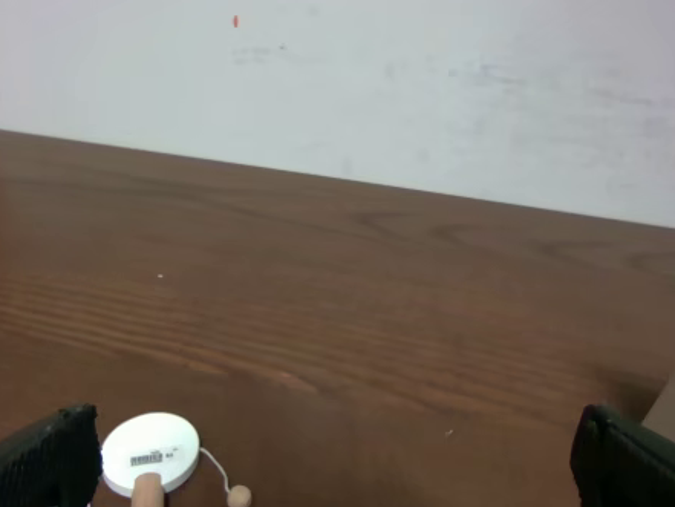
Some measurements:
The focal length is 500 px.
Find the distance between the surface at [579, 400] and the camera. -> 34.1 centimetres
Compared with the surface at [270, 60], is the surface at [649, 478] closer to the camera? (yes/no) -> yes
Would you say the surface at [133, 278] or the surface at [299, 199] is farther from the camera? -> the surface at [299, 199]
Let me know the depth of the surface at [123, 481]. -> 24.3 centimetres
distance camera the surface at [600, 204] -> 59.3 centimetres
